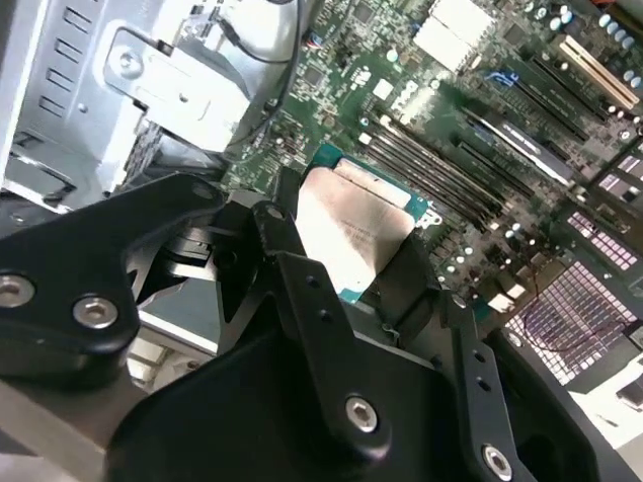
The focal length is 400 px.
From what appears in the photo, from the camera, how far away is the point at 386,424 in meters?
0.065

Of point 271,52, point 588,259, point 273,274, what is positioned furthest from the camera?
point 588,259

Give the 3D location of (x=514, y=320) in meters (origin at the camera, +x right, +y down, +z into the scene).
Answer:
(0.193, 0.079, 0.400)

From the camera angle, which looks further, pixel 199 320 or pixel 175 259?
pixel 199 320

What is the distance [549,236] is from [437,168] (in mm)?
143

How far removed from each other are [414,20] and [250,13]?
127mm

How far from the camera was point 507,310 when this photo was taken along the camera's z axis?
407 mm

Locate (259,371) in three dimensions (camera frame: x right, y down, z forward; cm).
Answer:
(-1.1, 2.3, 7.2)

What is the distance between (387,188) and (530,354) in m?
0.068

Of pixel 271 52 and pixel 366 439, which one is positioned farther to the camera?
pixel 271 52

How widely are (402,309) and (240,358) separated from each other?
0.076m

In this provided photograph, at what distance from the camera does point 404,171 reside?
0.361 meters

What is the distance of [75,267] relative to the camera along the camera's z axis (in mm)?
68

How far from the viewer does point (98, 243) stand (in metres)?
0.075

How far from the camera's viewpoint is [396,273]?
0.483 feet

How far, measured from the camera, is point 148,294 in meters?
0.099

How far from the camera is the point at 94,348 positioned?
5.8 cm

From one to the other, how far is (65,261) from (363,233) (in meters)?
0.099

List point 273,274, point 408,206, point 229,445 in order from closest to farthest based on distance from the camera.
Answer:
point 229,445
point 273,274
point 408,206

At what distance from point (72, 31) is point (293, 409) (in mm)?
263

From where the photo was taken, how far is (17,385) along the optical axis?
56 mm

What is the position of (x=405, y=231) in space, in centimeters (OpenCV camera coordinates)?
(3.1, -0.4, 14.7)
